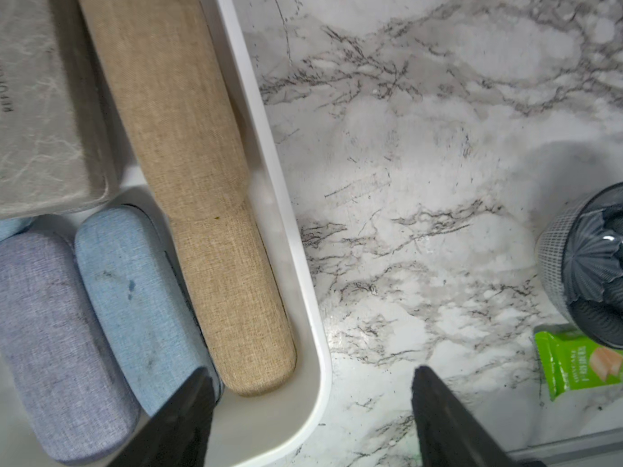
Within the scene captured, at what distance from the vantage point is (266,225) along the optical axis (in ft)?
0.76

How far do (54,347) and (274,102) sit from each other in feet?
0.74

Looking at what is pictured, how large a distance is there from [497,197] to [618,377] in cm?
18.8

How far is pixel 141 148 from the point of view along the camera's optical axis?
174 millimetres

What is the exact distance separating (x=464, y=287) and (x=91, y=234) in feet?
0.99

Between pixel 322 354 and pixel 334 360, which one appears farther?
pixel 334 360

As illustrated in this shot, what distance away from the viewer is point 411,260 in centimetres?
26.8

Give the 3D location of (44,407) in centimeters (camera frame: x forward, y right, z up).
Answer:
(21.2, -18.0, -10.9)

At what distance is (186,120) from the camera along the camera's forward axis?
0.565 ft

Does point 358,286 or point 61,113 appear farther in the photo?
point 358,286

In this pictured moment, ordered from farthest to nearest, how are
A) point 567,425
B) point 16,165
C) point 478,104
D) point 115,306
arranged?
point 567,425
point 478,104
point 115,306
point 16,165

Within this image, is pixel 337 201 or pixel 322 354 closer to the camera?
pixel 322 354

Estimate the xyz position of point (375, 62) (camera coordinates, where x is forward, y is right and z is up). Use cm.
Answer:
(25.1, 5.5, 13.6)

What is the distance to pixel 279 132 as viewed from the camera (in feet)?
0.81

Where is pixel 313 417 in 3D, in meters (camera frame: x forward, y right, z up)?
(0.194, 0.001, -0.107)

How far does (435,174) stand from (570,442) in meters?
0.28

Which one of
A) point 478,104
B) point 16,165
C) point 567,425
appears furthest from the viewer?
point 567,425

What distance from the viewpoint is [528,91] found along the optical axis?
264 millimetres

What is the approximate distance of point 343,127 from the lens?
0.25 m

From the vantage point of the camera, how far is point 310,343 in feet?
0.65

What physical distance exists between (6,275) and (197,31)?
19.7cm

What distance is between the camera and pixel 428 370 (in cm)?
9.3

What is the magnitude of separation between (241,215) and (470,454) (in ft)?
0.60
